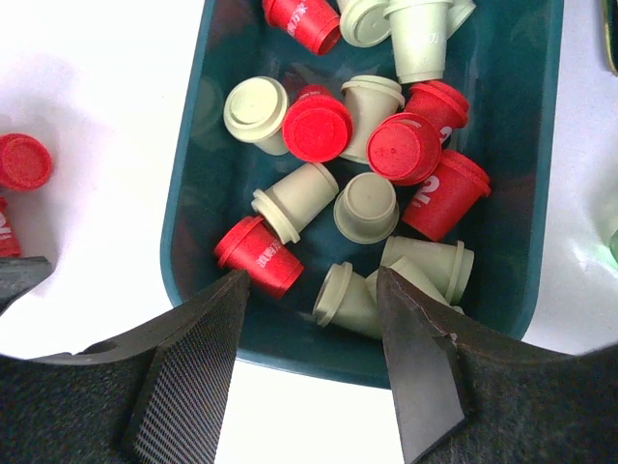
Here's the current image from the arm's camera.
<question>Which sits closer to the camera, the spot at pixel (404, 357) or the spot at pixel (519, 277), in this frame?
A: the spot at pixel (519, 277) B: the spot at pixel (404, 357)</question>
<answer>B</answer>
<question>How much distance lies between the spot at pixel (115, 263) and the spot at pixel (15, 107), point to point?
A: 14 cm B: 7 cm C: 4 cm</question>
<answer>A</answer>
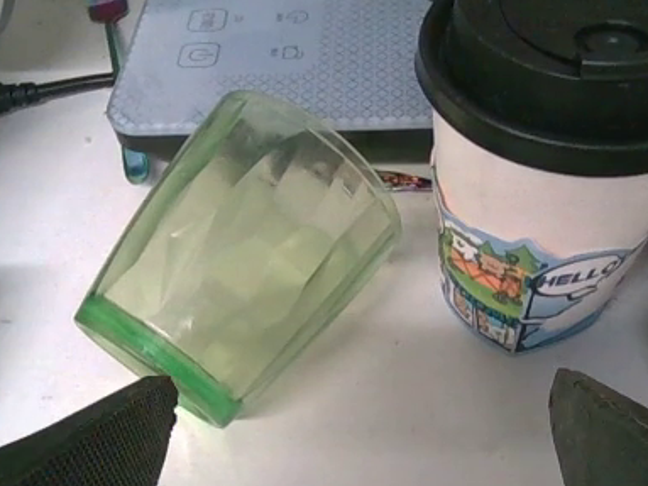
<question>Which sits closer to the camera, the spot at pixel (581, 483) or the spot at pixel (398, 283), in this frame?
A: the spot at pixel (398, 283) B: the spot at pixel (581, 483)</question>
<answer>B</answer>
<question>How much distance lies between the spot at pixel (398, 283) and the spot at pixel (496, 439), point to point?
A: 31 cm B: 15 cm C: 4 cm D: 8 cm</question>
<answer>D</answer>
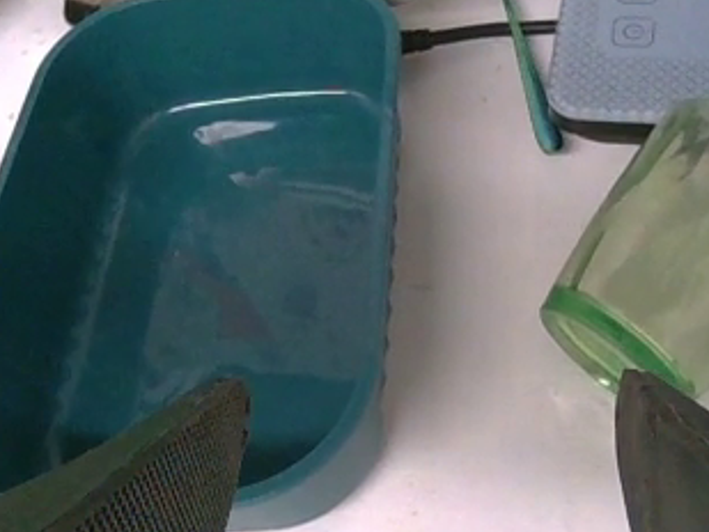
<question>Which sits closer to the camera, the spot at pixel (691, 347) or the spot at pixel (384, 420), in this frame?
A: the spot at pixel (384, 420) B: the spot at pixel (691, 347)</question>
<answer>B</answer>
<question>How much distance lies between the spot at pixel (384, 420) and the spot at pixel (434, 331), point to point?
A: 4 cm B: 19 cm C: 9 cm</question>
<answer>A</answer>
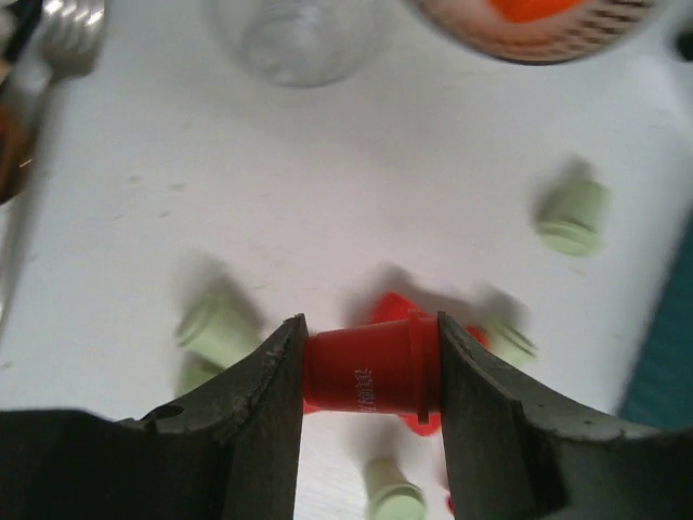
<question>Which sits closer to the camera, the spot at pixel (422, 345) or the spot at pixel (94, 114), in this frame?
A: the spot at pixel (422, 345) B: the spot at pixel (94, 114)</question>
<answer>A</answer>
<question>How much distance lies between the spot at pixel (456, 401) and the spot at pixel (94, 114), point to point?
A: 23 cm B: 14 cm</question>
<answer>A</answer>
